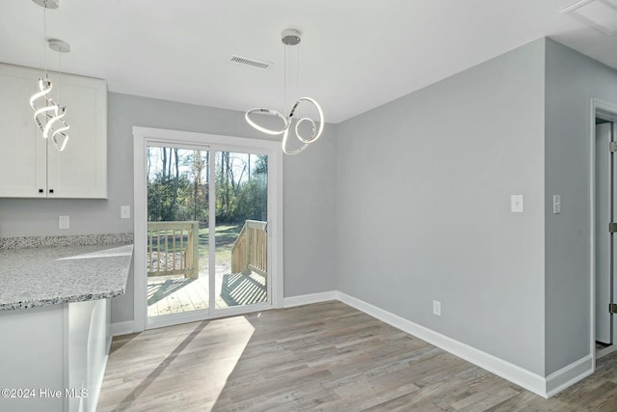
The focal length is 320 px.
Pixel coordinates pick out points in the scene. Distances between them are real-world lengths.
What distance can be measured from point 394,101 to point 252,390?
10.1ft

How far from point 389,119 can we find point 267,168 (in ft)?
5.33

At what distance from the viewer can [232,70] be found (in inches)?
110

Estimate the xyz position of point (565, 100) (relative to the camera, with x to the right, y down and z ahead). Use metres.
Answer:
(1.89, -0.77, 2.37)

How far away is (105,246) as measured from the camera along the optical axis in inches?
121

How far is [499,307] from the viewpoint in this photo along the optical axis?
252 centimetres

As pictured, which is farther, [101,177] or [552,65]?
[101,177]

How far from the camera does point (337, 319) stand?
12.2 feet

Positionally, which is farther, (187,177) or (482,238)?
(187,177)

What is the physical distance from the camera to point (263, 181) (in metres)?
4.15

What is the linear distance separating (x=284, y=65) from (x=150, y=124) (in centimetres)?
171

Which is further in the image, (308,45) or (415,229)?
(415,229)

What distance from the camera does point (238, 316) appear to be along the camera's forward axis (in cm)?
382

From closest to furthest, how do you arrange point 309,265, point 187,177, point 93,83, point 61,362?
1. point 61,362
2. point 93,83
3. point 187,177
4. point 309,265

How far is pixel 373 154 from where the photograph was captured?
3.88 metres

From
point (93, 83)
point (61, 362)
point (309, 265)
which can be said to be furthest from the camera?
point (309, 265)

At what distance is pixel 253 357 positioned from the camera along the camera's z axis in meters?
2.80

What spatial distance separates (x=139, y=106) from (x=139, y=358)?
97.1 inches

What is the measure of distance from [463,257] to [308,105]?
7.49 feet

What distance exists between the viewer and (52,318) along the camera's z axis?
130 cm

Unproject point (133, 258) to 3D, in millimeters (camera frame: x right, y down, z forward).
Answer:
(-1826, 543, 3361)

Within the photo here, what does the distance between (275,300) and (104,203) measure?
7.29ft

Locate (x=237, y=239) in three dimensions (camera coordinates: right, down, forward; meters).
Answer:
(-0.88, 0.42, 3.98)
